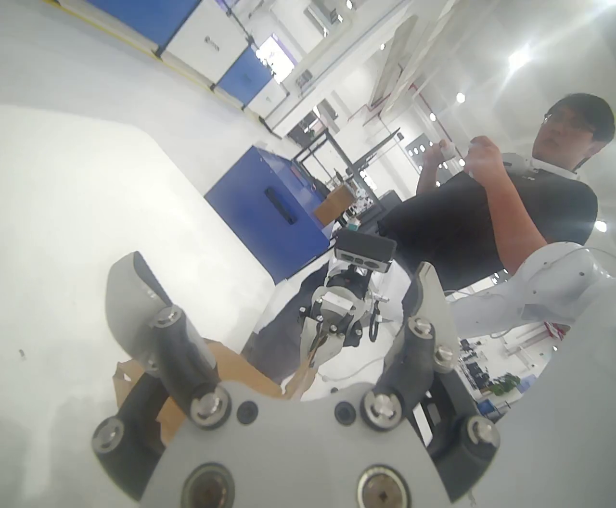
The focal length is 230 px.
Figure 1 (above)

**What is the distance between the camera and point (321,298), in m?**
0.31 m

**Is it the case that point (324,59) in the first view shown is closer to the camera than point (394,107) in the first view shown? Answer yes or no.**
yes

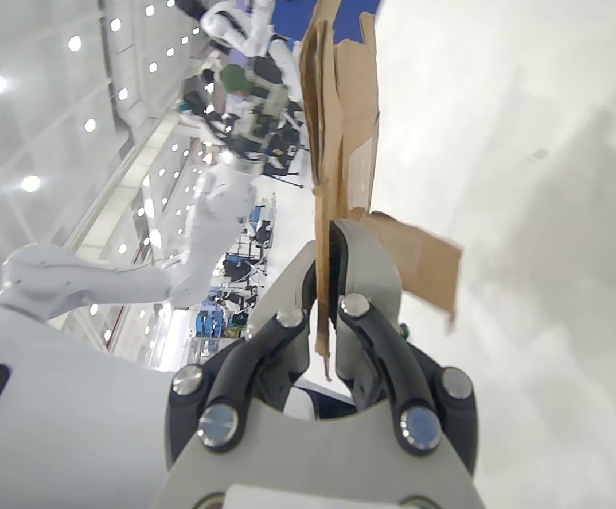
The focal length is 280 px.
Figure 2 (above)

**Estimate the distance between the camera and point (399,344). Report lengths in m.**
0.08 m

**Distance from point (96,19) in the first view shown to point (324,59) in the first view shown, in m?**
4.65 m

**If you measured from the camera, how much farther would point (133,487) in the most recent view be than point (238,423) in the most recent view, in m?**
0.29 m

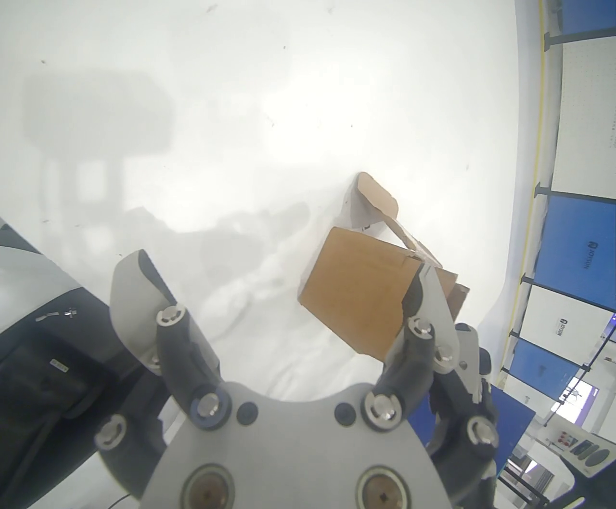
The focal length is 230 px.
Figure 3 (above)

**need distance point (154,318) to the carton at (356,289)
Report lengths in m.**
0.15 m

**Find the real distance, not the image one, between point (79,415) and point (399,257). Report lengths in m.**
0.78 m

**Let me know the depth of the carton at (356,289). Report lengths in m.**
0.19 m

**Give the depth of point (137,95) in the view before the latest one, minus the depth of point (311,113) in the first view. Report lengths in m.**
-0.99 m

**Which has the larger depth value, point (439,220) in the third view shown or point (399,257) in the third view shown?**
point (439,220) in the third view shown

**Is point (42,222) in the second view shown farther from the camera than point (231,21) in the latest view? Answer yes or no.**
yes

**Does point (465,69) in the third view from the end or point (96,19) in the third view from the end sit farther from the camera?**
point (465,69) in the third view from the end

